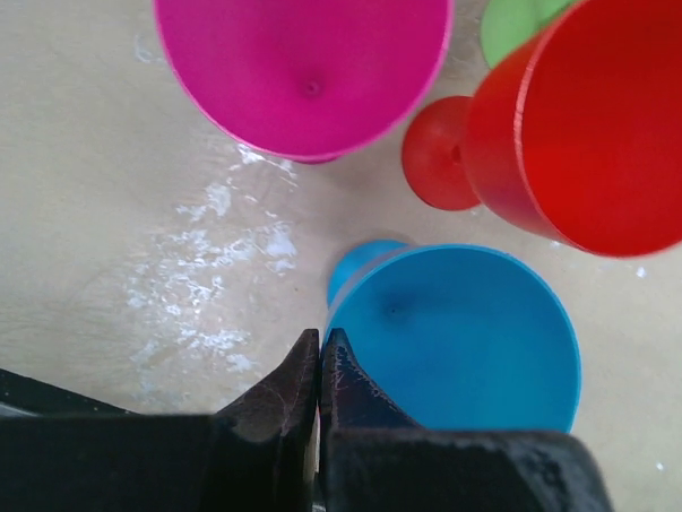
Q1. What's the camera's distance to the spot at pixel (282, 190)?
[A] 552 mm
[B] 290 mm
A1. [B] 290 mm

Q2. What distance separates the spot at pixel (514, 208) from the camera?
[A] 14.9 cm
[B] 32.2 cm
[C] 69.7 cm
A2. [A] 14.9 cm

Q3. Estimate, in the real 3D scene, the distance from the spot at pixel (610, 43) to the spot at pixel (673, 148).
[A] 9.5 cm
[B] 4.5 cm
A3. [B] 4.5 cm

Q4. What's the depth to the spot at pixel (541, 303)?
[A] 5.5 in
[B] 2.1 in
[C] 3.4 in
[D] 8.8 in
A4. [A] 5.5 in

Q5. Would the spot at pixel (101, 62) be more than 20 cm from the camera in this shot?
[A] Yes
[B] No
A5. [A] Yes

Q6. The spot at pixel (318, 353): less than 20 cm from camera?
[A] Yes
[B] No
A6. [A] Yes

